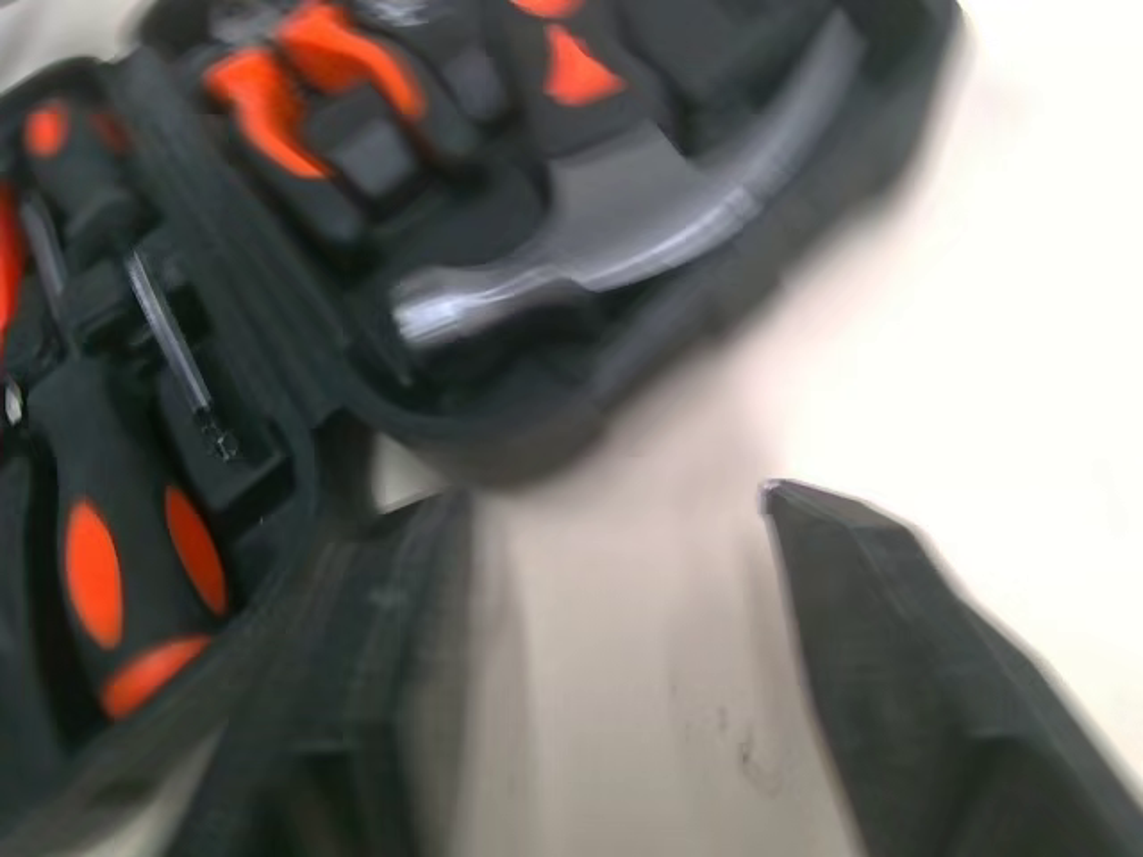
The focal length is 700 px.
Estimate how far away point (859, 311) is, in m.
0.132
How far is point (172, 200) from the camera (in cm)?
17.4
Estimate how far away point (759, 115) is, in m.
0.128
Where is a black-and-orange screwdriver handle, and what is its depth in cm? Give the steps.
Position in the image: (84, 186)
Endpoints: (46, 192), (113, 158)
Size in pixels = √((113 − 46)² + (192 − 158)²) = 75 px
Real size ≈ 2.0 cm
Depth = focal length × real size ÷ size in pixels = 700 × 2.0 ÷ 75 = 18.7 cm
